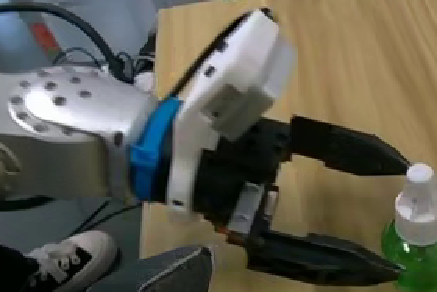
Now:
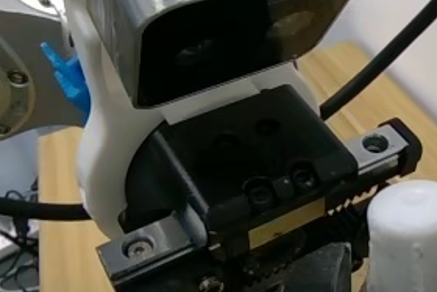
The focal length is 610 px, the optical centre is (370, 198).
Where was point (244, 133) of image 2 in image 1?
moved
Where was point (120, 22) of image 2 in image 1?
moved
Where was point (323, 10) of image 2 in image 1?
moved
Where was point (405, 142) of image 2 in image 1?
moved
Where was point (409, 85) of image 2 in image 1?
out of view
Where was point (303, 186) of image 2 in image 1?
moved
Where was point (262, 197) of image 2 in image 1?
moved
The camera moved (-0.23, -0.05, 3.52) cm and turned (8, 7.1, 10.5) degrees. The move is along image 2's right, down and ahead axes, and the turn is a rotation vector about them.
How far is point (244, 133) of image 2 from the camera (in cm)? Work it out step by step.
Match in image 1: it moved, so can't triangulate
Depth by eye ≈ 14.1 cm
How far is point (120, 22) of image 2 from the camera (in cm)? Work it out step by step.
Match in image 1: it moved, so can't triangulate
Depth by eye ≈ 9.0 cm
